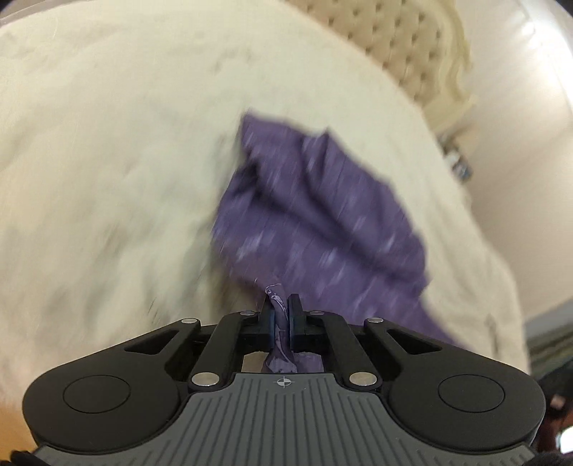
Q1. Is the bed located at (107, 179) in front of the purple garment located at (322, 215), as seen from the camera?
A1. yes

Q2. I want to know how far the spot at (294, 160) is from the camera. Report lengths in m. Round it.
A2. approximately 0.39 m

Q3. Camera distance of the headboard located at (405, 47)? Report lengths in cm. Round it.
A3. approximately 116 cm

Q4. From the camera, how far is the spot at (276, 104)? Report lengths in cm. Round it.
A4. approximately 50 cm

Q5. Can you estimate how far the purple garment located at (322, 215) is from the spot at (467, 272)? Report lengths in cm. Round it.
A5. approximately 53 cm

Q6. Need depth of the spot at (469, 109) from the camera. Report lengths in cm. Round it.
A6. approximately 134 cm

